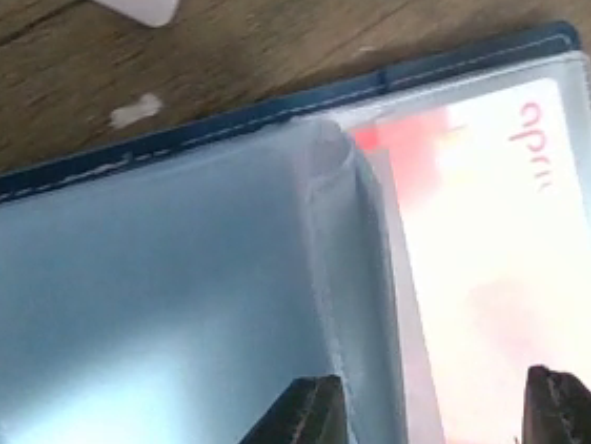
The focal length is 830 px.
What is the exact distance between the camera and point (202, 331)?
0.123 metres

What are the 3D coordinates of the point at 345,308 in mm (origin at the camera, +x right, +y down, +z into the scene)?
(8, 13, 130)

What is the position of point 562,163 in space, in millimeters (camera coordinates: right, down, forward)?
(58, -13, 175)

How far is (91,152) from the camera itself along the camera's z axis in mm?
138

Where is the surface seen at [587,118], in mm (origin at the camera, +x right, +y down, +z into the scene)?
(66, -23, 178)

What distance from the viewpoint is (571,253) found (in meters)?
0.179

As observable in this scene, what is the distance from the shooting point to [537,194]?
0.172 m

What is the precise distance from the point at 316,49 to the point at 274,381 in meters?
0.065

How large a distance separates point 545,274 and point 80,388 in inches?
3.95

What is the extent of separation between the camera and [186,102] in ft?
0.479

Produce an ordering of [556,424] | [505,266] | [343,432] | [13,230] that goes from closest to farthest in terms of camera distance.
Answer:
[556,424] < [343,432] < [13,230] < [505,266]

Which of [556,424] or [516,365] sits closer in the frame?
[556,424]

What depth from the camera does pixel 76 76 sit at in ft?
0.448

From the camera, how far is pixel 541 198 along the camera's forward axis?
0.567ft

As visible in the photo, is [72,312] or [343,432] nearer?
[343,432]

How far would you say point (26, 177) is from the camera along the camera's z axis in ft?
0.439

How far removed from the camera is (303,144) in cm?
13.0

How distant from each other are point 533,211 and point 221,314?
0.259ft

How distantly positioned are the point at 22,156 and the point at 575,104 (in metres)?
0.112

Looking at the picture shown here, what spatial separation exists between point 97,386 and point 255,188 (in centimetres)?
3.4

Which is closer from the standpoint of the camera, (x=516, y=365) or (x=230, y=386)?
(x=230, y=386)

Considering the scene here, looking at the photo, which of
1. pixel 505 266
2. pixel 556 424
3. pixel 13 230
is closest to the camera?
pixel 556 424
